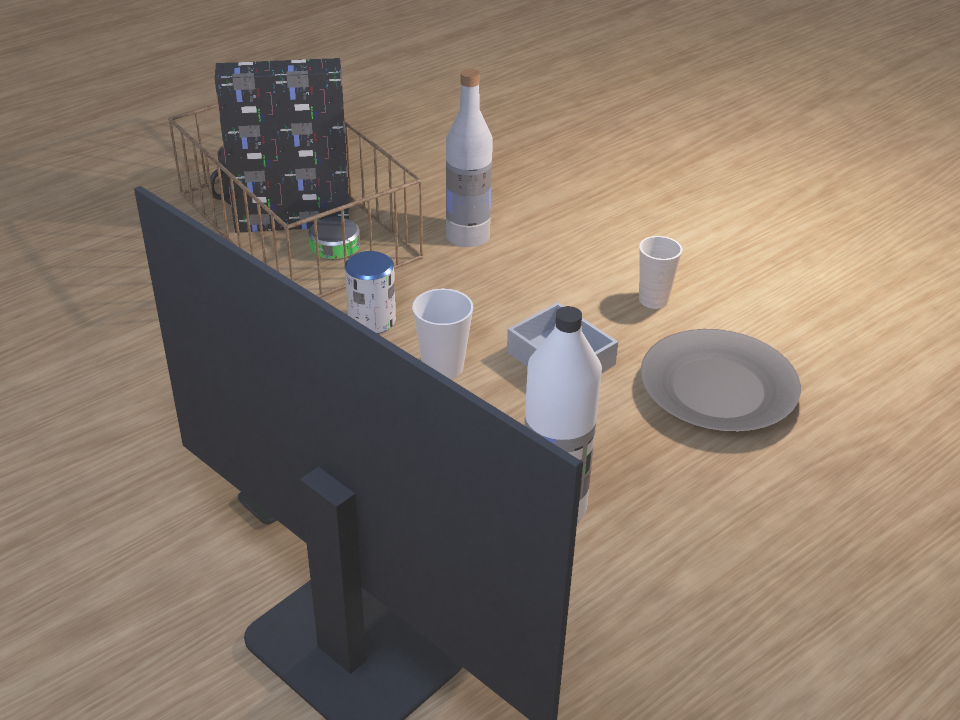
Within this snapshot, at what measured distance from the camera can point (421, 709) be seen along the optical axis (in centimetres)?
132.5

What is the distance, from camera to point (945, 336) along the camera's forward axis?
1864mm

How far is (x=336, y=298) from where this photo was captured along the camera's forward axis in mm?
1912

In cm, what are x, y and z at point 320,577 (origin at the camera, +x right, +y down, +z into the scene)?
(-17.0, 23.2, 128.1)

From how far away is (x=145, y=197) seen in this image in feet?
3.976

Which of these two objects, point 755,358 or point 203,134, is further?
point 203,134

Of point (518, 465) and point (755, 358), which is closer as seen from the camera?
point (518, 465)

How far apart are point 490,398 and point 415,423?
68.2 cm

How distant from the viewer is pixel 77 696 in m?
1.329

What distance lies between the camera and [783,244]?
205.6cm

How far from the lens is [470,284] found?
1.948 m

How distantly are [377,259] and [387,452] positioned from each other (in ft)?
2.419

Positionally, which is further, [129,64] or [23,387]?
[129,64]

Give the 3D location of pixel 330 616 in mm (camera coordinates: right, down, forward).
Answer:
(-163, 280, 1310)

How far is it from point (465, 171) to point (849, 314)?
2.146 feet

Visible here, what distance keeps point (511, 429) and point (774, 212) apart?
1320 millimetres

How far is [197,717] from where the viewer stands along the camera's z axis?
1.311 meters
